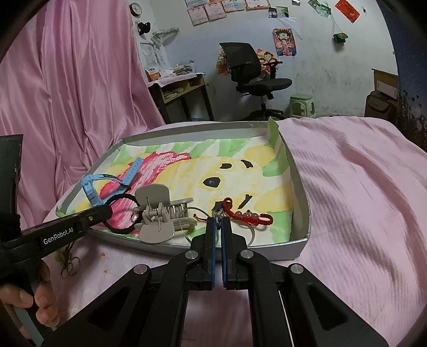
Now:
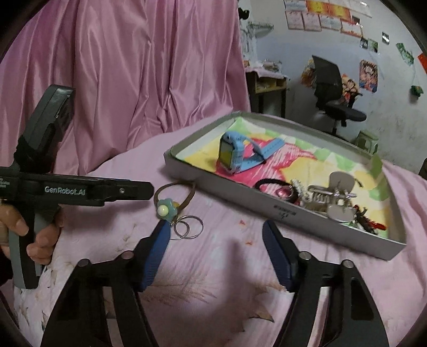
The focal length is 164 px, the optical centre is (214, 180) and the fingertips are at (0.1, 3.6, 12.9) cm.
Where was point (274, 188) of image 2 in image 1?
[129, 214]
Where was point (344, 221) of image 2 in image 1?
[159, 241]
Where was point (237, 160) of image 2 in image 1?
[92, 201]
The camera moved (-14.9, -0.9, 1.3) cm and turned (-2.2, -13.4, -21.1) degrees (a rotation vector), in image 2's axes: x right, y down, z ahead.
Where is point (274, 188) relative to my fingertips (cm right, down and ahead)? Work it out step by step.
In image 1: (129, 214)
Lens distortion: too large to triangulate
Depth ≈ 20.4 cm
Right of the camera ≈ 7.7 cm
Down from the camera ≈ 1.0 cm
From the fingertips = (right, down, depth) - fingertips = (7.7, 1.0, 20.4) - (0.1, 3.6, 12.9) = (7.6, -2.6, 7.5) cm
If I closed now, would that point be between the fingertips? no
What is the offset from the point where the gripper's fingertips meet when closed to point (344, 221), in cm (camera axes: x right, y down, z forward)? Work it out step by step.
In image 1: (159, 241)
Lens distortion: too large to triangulate
Depth ≈ 11.3 cm
Right of the camera ≈ 12.0 cm
Down from the camera ≈ 3.8 cm
From the fingertips = (right, down, depth) - fingertips = (12.0, 3.8, 11.3) - (0.1, 3.6, 12.9) = (11.9, 0.2, -1.6) cm
If I closed now, would that point be between the fingertips? no
